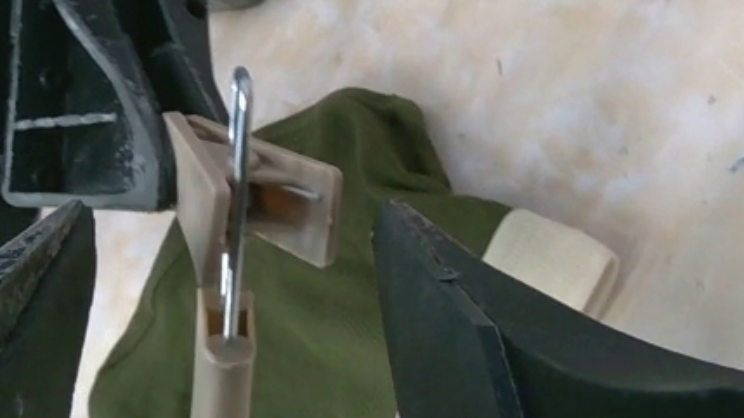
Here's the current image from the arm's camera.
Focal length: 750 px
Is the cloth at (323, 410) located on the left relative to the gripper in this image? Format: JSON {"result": false}
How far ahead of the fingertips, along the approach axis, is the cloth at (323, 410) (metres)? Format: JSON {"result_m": 0.017}
